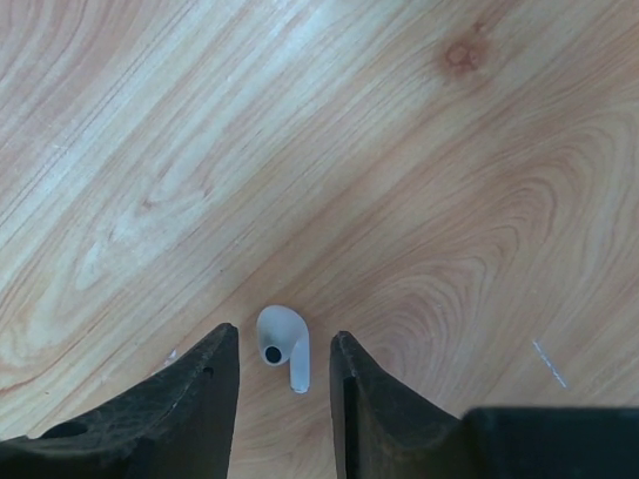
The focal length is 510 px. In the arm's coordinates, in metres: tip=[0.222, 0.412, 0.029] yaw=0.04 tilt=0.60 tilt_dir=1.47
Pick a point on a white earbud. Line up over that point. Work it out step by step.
White earbud: at (281, 328)
Going straight down, the gripper lands at: (281, 328)
Gap right in the picture ≈ 0.000 m
Gap up in the picture ≈ 0.000 m
Picture right, in the arm's axes = (cos(yaw), sin(yaw)) = (cos(0.04), sin(0.04)) = (0.999, 0.040)
Picture up, in the arm's axes = (-sin(yaw), cos(yaw)) = (-0.040, 0.999)
Move = gap right × picture right + gap up × picture up = 0.000 × (0.999, 0.040) + 0.000 × (-0.040, 0.999) = (0.000, 0.000) m
New position = tip + move = (0.222, 0.412) + (0.000, 0.000) = (0.222, 0.412) m
Distance to move = √(0.000² + 0.000²) = 0.000 m
Already lined up (within 0.02 m)? 0.000 < 0.02, so yes
